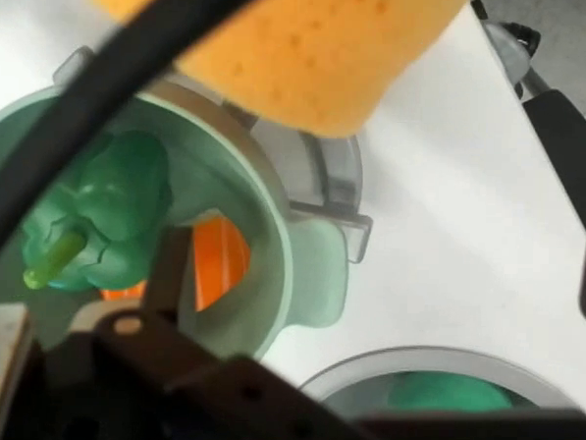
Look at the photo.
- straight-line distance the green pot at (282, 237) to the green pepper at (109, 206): 6 centimeters.
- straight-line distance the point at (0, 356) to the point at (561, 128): 71 centimeters.
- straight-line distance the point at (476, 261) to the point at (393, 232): 4 centimeters.
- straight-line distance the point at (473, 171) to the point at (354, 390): 12 centimeters.
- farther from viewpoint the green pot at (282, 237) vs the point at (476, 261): The point at (476, 261).
